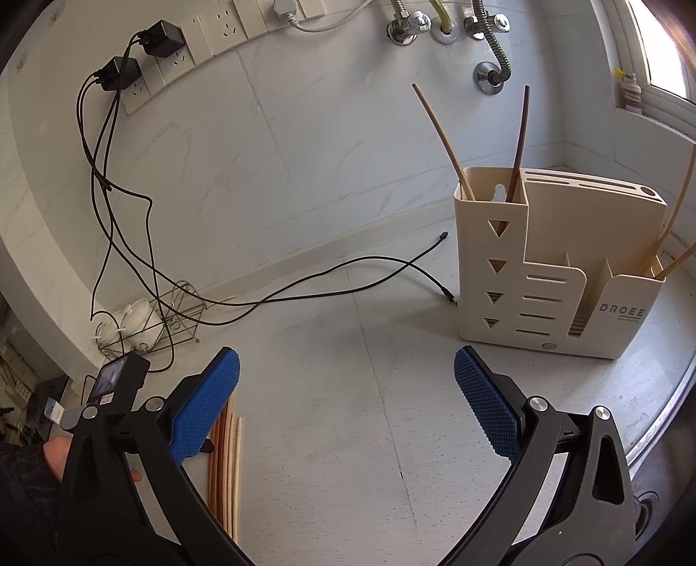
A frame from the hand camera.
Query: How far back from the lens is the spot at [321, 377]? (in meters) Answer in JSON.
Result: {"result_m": 0.296}
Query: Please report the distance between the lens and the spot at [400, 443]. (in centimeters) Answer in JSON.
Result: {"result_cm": 20.9}
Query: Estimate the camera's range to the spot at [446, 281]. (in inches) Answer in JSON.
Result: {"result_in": 13.7}
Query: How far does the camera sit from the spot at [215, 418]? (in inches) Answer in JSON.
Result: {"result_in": 3.2}
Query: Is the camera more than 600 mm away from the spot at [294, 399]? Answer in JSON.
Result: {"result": false}
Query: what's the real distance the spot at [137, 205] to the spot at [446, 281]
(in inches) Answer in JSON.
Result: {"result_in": 20.8}
